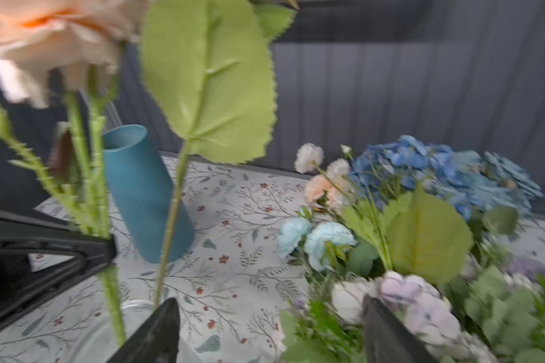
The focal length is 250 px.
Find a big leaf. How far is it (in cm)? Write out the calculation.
Location: (206, 64)
Opposite edges: (144, 82), (264, 36)
Apparent size = √((264 - 144)² + (82 - 36)²) = 129 px
Real size ≈ 6.1 cm
Distance = focal length · real size / apparent size = 250 · 6.1 / 129 = 11.8 cm
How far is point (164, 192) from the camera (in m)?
0.387
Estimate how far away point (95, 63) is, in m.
0.112
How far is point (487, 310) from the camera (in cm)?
26.8
